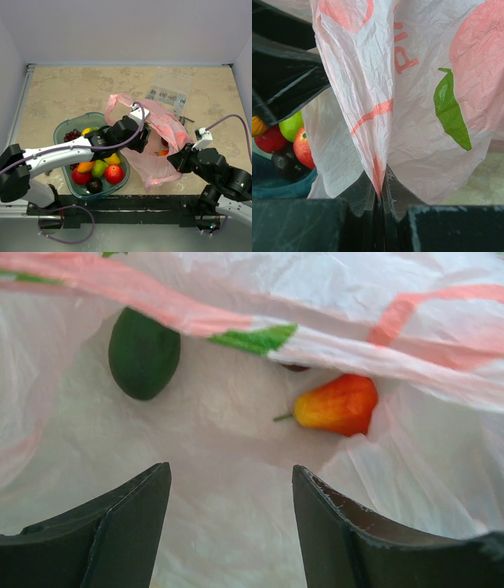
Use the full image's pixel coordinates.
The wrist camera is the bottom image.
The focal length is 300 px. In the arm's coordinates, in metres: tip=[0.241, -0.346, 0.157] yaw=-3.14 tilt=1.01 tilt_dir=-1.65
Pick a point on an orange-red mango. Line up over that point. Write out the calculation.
Orange-red mango: at (338, 403)
Going straight down, the gripper lands at: (215, 471)
Offset right in the image ≈ 0.103 m
Offset up in the image ≈ 0.058 m
Image right, in the arm's axes = (cos(yaw), sin(yaw)) = (cos(-3.14), sin(-3.14)) = (-1.000, -0.002)
Image up, in the arm's axes = (-sin(yaw), cos(yaw)) = (0.002, -1.000)
Move = offset right · image right + offset up · image up = 0.103 · (-1.000, -0.002) + 0.058 · (0.002, -1.000) = (-0.103, -0.058) m
Target = tip + move = (0.241, -0.346) + (-0.103, -0.058) = (0.138, -0.404) m
Length of the move = √((-0.103)² + (-0.058)²) = 0.118 m
Lined up before moving (within 0.02 m)? 0.118 ≥ 0.02, so no
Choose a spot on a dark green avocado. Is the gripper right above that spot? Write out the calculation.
Dark green avocado: at (144, 353)
Going straight down, the gripper lands at: (215, 471)
Offset right in the image ≈ -0.060 m
Offset up in the image ≈ 0.089 m
Image right, in the arm's axes = (cos(yaw), sin(yaw)) = (cos(-3.14), sin(-3.14)) = (-1.000, -0.002)
Image up, in the arm's axes = (-sin(yaw), cos(yaw)) = (0.002, -1.000)
Move = offset right · image right + offset up · image up = -0.060 · (-1.000, -0.002) + 0.089 · (0.002, -1.000) = (0.060, -0.089) m
Target = tip + move = (0.241, -0.346) + (0.060, -0.089) = (0.301, -0.435) m
Length of the move = √(0.060² + (-0.089)²) = 0.107 m
Lined up (within 0.02 m)? 0.107 ≥ 0.02, so no
